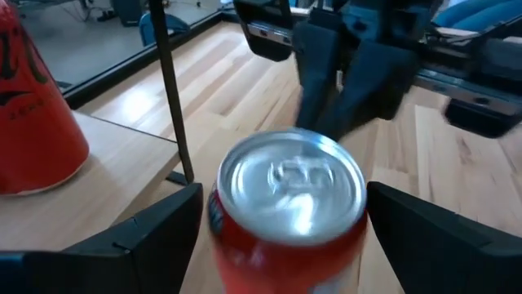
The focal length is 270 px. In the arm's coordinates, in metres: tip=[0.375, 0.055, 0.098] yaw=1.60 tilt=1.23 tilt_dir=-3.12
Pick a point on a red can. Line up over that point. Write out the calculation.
Red can: at (44, 147)
Where the gripper would land: (287, 195)
Offset right in the image ≈ -0.147 m
Offset up in the image ≈ 0.054 m
Image right, in the arm's axes = (cos(yaw), sin(yaw)) = (cos(1.60), sin(1.60)) = (-0.029, 1.000)
Image up, in the arm's axes = (-sin(yaw), cos(yaw)) = (-1.000, -0.029)
Move = offset right × image right + offset up × image up = -0.147 × (-0.029, 1.000) + 0.054 × (-1.000, -0.029) = (-0.050, -0.149) m
New position = tip + move = (0.375, 0.055) + (-0.050, -0.149) = (0.325, -0.094) m
Distance to move = √((-0.050)² + (-0.149)²) = 0.157 m
Lined up before the move (within 0.02 m)? 0.157 ≥ 0.02, so no
